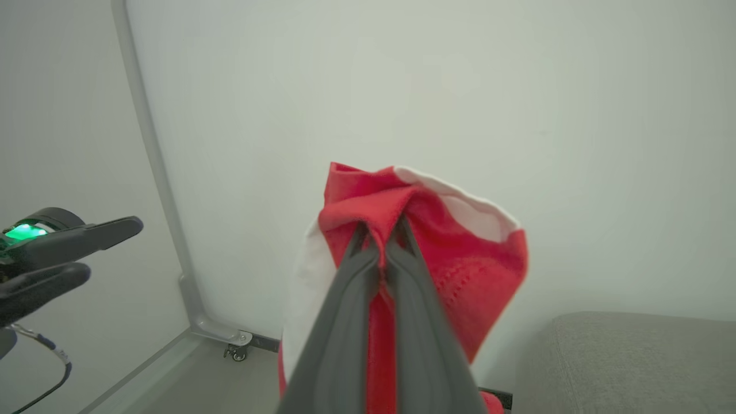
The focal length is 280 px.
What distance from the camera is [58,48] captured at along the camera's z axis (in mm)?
502

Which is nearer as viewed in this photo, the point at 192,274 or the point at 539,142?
the point at 539,142

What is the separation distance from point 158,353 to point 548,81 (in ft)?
3.39

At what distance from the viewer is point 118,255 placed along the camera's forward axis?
2.059 ft

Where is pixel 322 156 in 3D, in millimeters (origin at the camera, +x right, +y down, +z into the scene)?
(-89, -95, 559)

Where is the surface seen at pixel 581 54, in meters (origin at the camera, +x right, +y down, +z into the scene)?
(0.285, -0.200, 0.368)

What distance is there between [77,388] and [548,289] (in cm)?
96.4

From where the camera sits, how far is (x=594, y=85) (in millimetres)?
373

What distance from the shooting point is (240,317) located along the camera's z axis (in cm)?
81.2

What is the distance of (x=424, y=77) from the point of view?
0.45 m

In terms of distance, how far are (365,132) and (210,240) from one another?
53.1 centimetres

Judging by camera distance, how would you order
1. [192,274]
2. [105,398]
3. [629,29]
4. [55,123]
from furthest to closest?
1. [192,274]
2. [105,398]
3. [55,123]
4. [629,29]

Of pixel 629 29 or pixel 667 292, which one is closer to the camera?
pixel 629 29

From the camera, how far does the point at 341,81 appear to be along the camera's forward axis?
497mm

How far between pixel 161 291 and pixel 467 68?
867 mm

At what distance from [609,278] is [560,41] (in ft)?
1.22

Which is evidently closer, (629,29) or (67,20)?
(629,29)

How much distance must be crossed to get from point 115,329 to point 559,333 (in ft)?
2.93

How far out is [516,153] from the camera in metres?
0.44

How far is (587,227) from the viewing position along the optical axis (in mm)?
435

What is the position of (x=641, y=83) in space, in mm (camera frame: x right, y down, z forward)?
(357, -157, 354)

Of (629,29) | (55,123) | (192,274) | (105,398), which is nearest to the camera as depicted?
(629,29)

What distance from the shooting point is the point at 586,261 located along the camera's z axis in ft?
1.48
